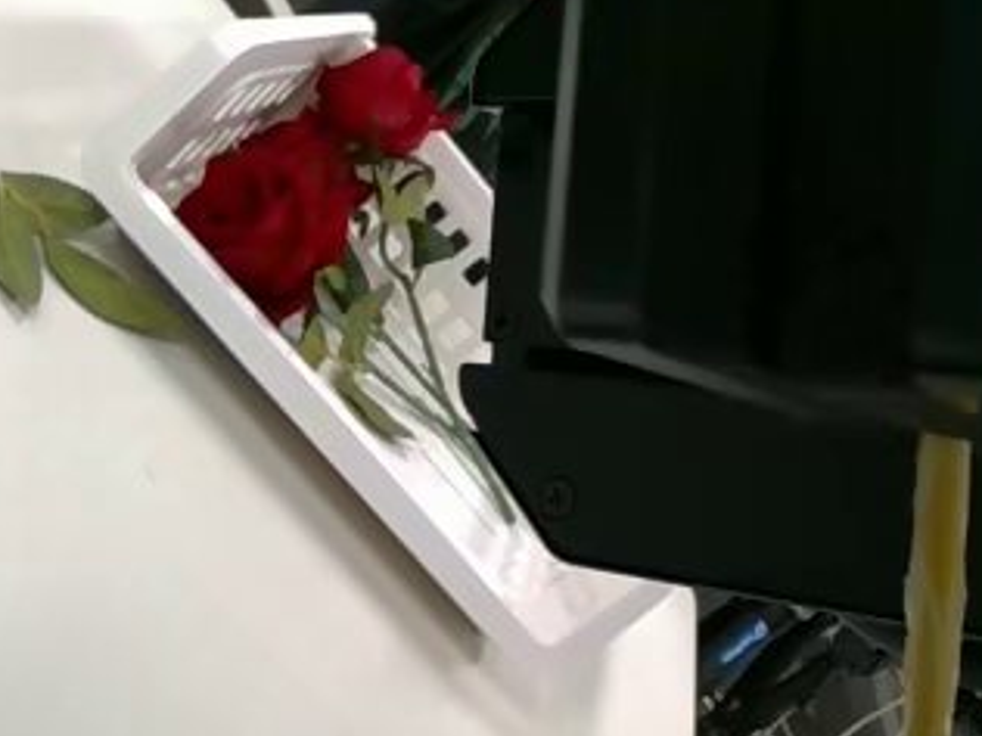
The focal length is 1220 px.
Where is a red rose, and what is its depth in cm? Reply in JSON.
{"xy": [383, 97], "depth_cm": 74.7}
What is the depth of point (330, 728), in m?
0.52
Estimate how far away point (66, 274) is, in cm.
54.8
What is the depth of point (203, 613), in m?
0.49
